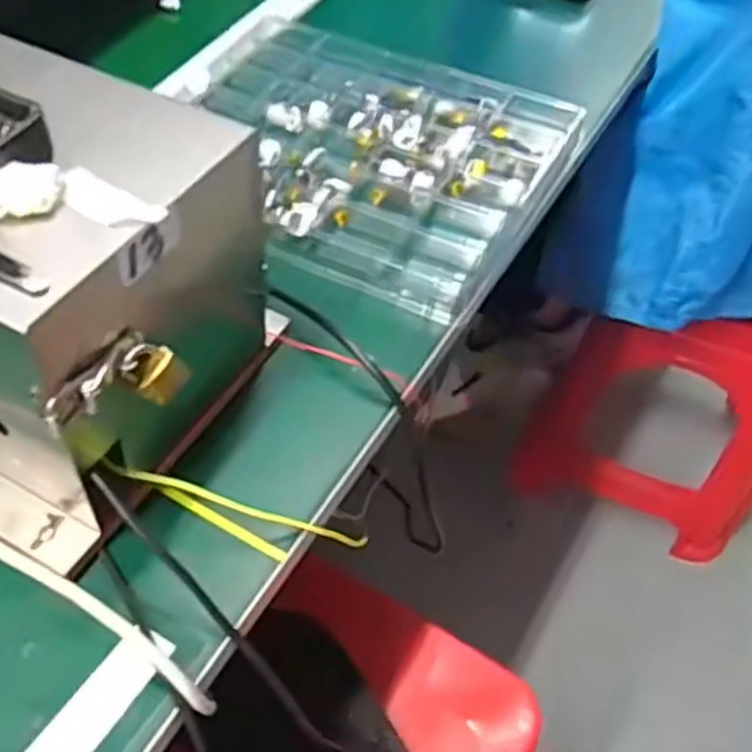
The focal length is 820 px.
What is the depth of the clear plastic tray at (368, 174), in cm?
62.7
